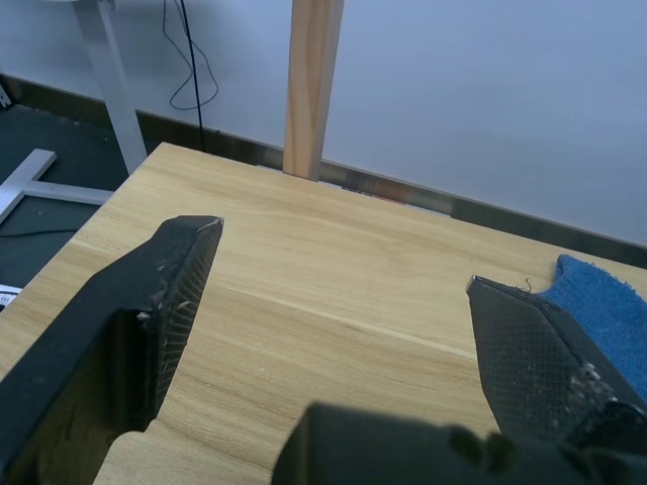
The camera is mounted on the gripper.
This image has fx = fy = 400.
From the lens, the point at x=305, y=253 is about 10.2 inches away.
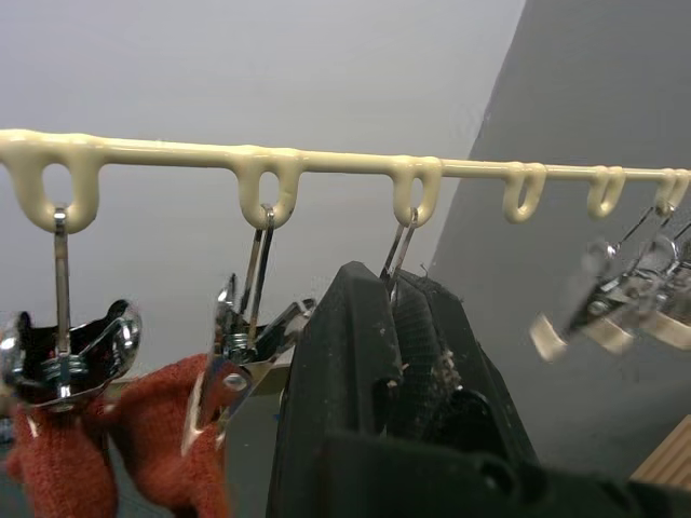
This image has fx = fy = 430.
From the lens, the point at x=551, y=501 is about 2.1 inches away.
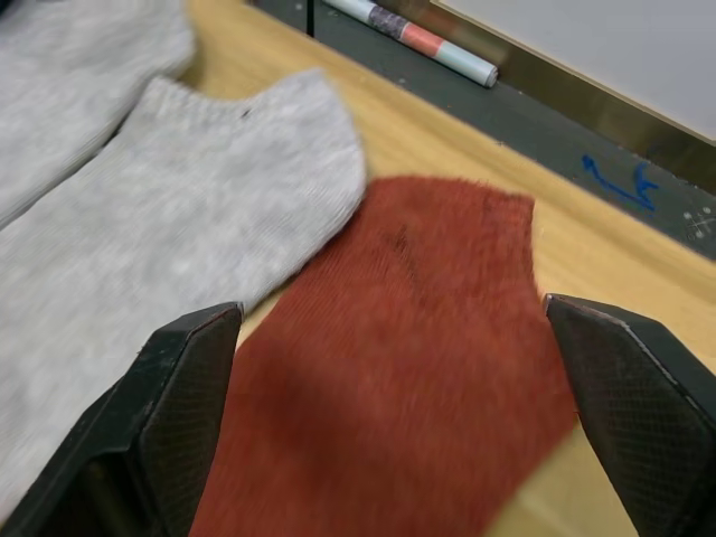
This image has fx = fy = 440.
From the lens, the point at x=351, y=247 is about 5.5 inches away.
